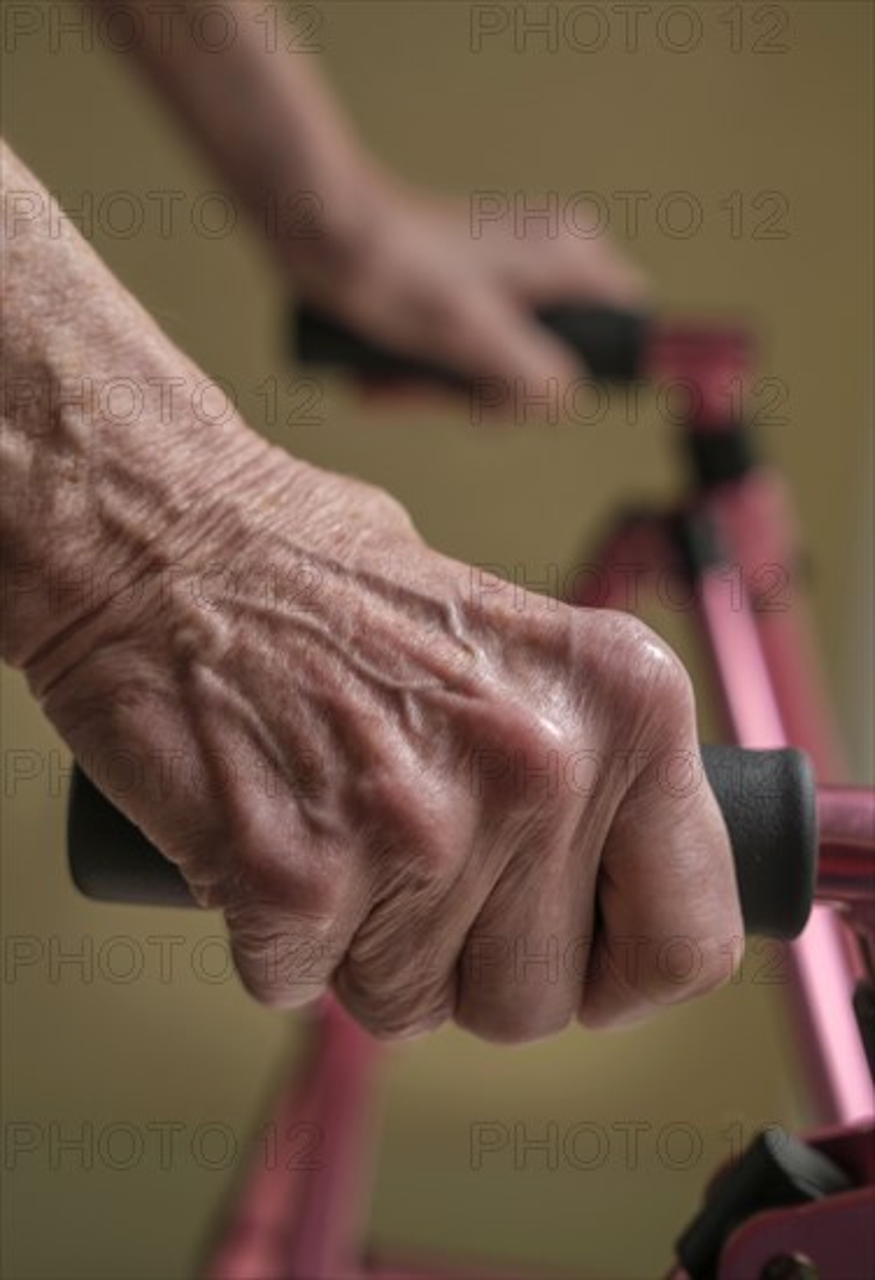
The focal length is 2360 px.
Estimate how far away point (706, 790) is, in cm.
36.5
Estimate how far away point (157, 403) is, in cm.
38.0
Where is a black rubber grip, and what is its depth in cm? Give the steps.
Pixel: (731, 776)
Endpoints: (75, 852), (815, 832)
Span in the image = sqrt((815 - 75)**2 + (852 - 832)**2) = 740 px
Real span ~ 11.5 cm
Depth = focal length * real span / span in the image = 2360 * 11.5 / 740 = 36.7 cm
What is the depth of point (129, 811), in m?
0.36
